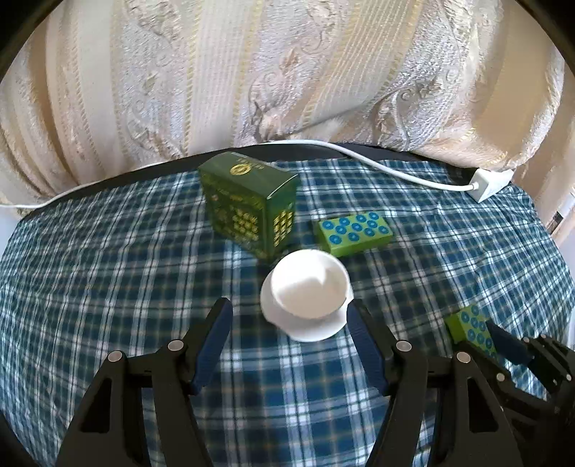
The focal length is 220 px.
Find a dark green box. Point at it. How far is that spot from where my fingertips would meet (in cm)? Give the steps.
Where the fingertips would meet: pixel (287, 300), depth ≈ 13.1 cm
Dark green box: pixel (250, 197), depth ≈ 12.6 cm
Ahead = object depth - fingertip depth = 12.6 - 13.1 = -0.5 cm
Right of the fingertips ≈ -2.2 cm
Down from the fingertips ≈ -6.2 cm
Straight-line distance = √(ahead² + right² + down²) = √((-0.5)² + (-2.2)² + (-6.2)²) = 6.6 cm
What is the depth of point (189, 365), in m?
0.07
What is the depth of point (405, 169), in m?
0.27
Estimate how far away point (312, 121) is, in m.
0.25
